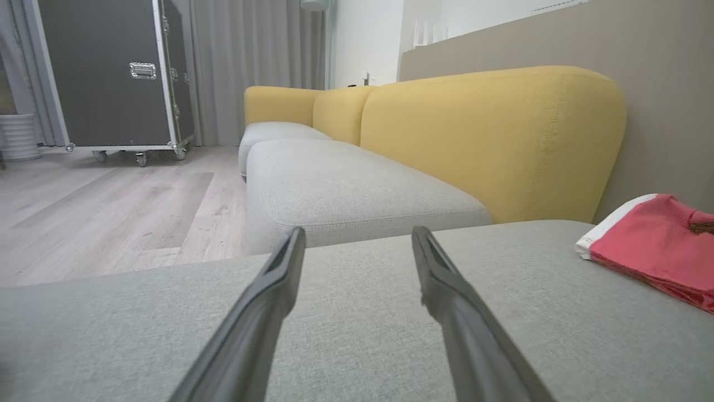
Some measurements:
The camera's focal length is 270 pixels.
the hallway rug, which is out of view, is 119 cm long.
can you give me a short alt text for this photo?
a robot gripper hovers over a grey and yellow sofa in a room with a pale wooden floor.
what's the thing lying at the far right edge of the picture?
a folded red cloth with a white edge
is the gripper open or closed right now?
the gripper is open, with a gap between its two fingers.
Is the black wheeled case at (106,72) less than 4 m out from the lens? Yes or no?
Yes.
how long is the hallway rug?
the hallway rug is 119 cm long.
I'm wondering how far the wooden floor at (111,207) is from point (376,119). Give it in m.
1.385
